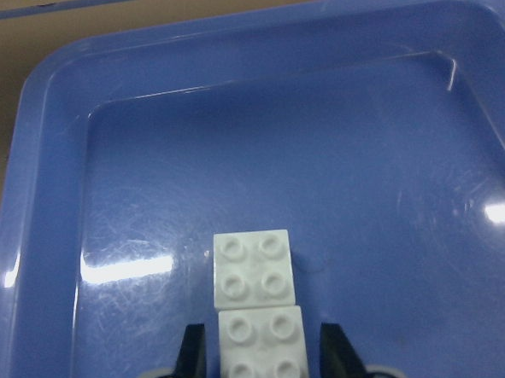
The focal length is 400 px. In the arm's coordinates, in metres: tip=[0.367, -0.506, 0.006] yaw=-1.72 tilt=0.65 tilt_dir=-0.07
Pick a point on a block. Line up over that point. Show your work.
Block: pixel (262, 342)
Going straight down, the gripper lands at: (262, 346)
Offset right in the image ≈ 0.000 m
Offset up in the image ≈ -0.001 m
Image right, in the arm's axes = (cos(yaw), sin(yaw)) = (cos(-1.72), sin(-1.72)) = (-0.149, -0.989)
Image up, in the arm's axes = (-sin(yaw), cos(yaw)) = (0.989, -0.149)
Move = offset right · image right + offset up · image up = 0.000 · (-0.149, -0.989) + (-0.001) · (0.989, -0.149) = (-0.001, 0.000) m
New position = tip + move = (0.367, -0.506) + (-0.001, 0.000) = (0.366, -0.506) m
Length of the move = √((-0.001)² + 0.000²) = 0.001 m
Lined up before the move (within 0.02 m)? 0.001 < 0.02, so yes
